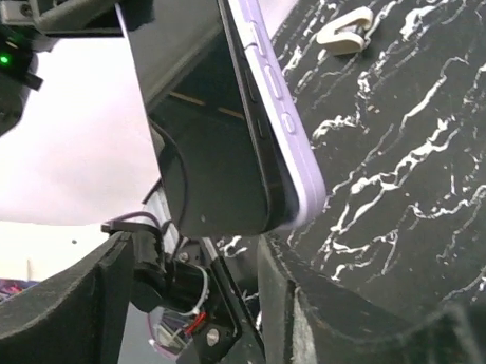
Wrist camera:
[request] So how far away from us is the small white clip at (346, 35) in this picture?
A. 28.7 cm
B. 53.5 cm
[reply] B
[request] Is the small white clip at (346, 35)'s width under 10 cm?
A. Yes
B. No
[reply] A
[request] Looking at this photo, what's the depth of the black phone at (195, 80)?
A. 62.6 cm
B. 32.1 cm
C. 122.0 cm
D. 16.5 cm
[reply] D
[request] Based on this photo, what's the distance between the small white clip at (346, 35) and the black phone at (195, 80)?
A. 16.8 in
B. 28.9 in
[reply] A
